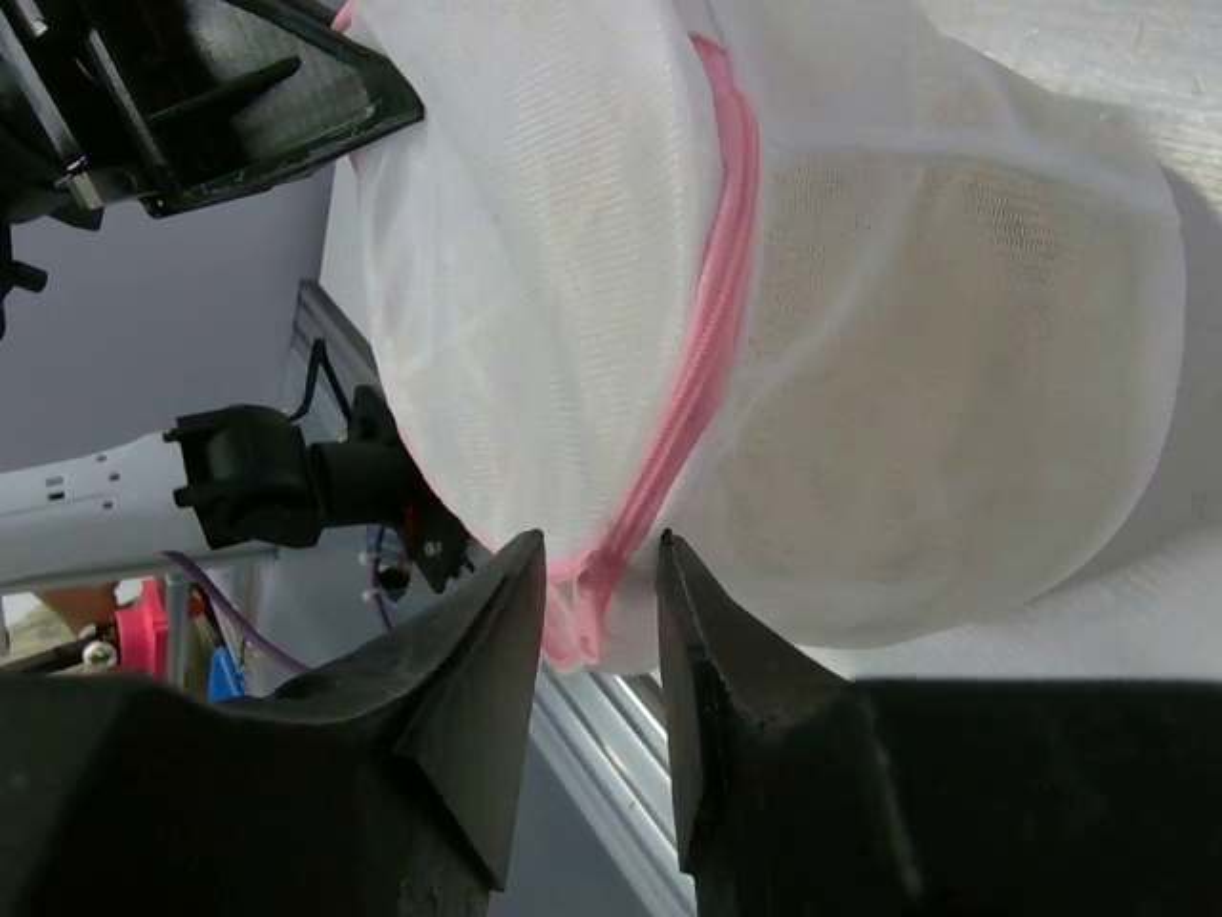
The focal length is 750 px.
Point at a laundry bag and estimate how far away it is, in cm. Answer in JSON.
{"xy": [778, 281], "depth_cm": 14.1}
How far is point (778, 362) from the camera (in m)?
0.149
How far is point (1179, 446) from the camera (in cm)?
20.1
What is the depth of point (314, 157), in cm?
21.6
